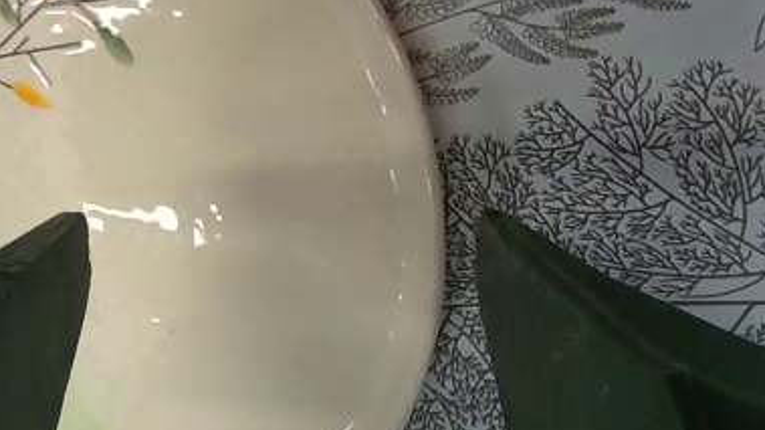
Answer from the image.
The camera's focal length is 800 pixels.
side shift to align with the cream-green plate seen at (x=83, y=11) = Left 0.051 metres.
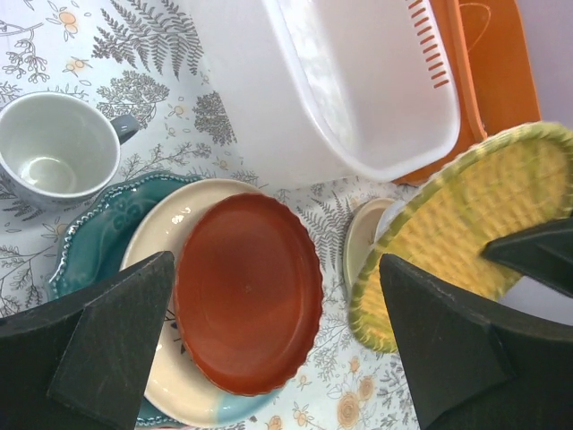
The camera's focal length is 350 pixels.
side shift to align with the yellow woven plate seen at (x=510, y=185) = Right 0.142 metres.
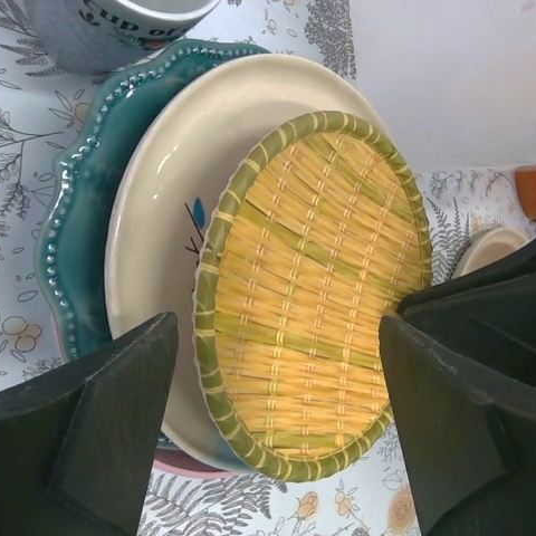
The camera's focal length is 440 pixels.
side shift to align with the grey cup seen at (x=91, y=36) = Left 0.070 metres.
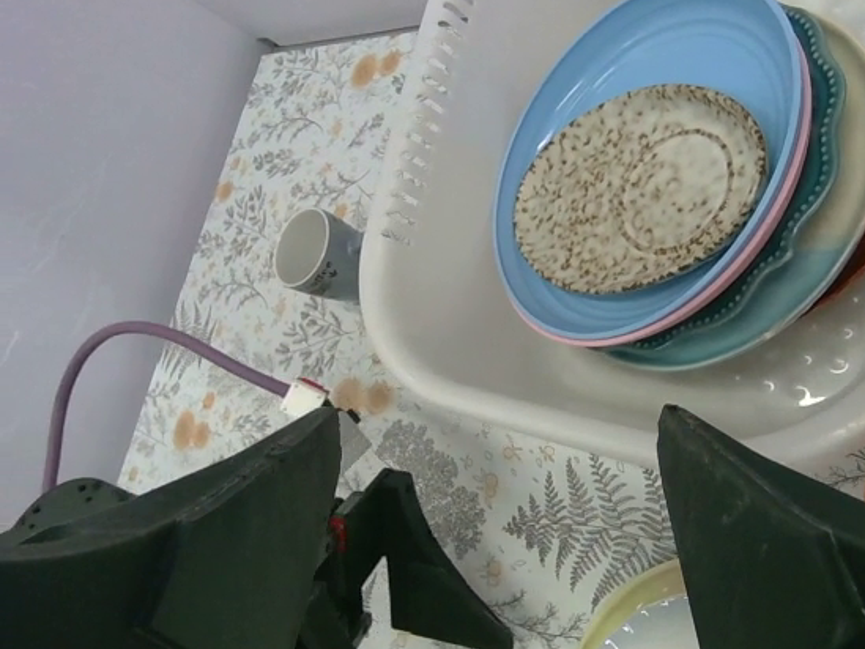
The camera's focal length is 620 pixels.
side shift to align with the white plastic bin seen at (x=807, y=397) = Right 0.165 metres.
